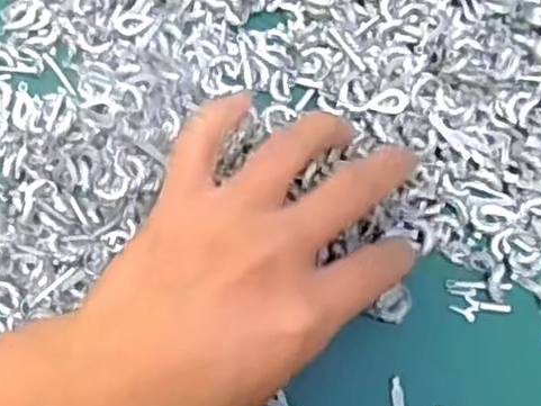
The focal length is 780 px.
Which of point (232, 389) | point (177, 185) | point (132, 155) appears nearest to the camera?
point (232, 389)

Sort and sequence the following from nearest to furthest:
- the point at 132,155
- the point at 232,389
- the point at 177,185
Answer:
the point at 232,389, the point at 177,185, the point at 132,155

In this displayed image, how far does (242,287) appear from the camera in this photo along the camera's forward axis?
22.8 centimetres

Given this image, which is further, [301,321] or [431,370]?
[431,370]

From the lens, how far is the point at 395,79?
31.0 cm

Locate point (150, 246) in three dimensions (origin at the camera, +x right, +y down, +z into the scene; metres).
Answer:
(-0.038, 0.014, 0.243)

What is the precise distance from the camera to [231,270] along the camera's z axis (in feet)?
0.756

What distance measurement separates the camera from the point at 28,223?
11.11 inches

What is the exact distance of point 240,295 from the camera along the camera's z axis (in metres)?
0.228

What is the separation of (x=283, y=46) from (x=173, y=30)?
0.148 ft

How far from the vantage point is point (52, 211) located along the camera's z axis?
0.932 ft

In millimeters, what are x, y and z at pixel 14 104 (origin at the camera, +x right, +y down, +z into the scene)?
(-100, -39, 293)

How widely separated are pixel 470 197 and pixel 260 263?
11.5cm

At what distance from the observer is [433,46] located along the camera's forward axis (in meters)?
0.311

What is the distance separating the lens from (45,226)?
283mm

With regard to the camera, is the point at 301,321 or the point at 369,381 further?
the point at 369,381

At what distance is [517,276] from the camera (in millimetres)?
307

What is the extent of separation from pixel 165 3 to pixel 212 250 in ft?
0.406

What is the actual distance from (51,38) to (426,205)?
0.162m

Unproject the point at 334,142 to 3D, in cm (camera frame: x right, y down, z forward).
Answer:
(2.1, -2.1, 27.0)

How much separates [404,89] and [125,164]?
112 mm

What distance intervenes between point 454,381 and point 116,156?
151 millimetres
